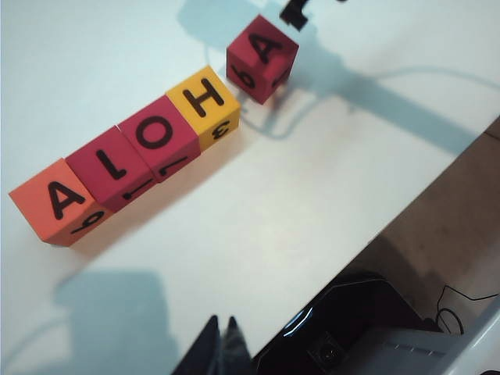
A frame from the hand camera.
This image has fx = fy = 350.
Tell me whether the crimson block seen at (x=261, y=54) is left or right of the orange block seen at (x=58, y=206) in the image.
Right.

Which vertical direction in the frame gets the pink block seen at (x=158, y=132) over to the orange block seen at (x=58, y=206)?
Down.

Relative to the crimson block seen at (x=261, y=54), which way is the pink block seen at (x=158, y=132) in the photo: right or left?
Left.

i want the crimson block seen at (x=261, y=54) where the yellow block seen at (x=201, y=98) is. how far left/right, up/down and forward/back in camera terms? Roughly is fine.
Left: 51 mm / down: 48 mm / back: 27 mm.

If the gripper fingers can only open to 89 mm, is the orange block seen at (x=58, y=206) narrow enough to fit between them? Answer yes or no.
Yes.

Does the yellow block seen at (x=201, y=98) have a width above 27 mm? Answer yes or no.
Yes.

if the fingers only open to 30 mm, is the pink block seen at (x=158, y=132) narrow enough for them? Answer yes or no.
No.

